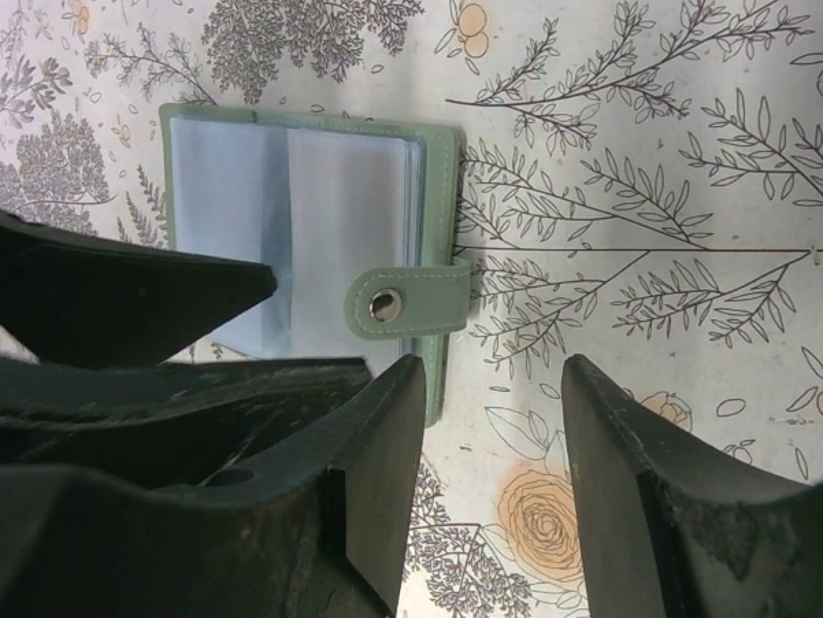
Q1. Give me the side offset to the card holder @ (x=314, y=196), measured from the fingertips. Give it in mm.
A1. Something like 65 mm to the left.

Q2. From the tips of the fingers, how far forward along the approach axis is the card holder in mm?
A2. Still 83 mm.

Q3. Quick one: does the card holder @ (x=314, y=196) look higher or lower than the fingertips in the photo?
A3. The card holder @ (x=314, y=196) is higher in the photo.

